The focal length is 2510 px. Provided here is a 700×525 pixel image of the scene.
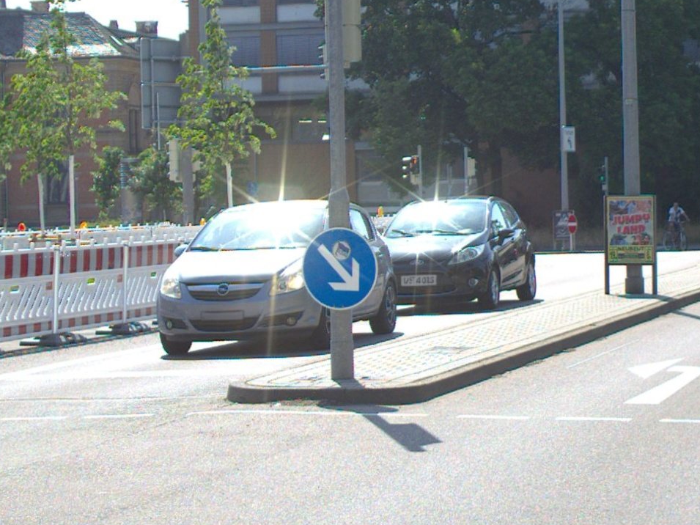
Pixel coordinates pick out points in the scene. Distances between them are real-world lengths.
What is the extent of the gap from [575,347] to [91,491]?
1049cm

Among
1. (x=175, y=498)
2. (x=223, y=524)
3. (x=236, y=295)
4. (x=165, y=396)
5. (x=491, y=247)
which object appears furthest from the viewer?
(x=491, y=247)

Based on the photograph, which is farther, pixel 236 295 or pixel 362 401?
pixel 236 295

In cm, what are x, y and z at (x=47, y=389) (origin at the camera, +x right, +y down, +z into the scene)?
(-247, 103, 2046)

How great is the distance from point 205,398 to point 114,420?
2.05m

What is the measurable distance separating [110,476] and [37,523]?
6.69 ft

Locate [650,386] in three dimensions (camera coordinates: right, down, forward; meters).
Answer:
(2.31, 0.95, 19.29)

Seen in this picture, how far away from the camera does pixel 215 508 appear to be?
12260 mm

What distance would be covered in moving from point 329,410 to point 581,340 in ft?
20.2

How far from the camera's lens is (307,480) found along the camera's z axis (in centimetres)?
1337

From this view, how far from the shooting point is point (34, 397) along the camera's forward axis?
64.7ft

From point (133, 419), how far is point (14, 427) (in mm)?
831

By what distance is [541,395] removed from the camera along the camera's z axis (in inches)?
732

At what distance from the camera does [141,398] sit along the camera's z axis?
19394 mm

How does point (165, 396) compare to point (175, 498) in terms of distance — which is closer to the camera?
point (175, 498)

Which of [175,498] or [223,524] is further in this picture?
[175,498]

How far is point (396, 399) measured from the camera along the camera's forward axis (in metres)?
17.9

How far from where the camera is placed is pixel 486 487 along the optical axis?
516 inches

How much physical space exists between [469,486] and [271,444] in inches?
96.7

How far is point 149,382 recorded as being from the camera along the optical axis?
20.8 m

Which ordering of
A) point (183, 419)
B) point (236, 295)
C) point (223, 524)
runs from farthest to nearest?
point (236, 295)
point (183, 419)
point (223, 524)

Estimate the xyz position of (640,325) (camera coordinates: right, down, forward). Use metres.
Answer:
(3.05, 0.66, 26.38)

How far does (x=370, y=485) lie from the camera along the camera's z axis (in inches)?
521
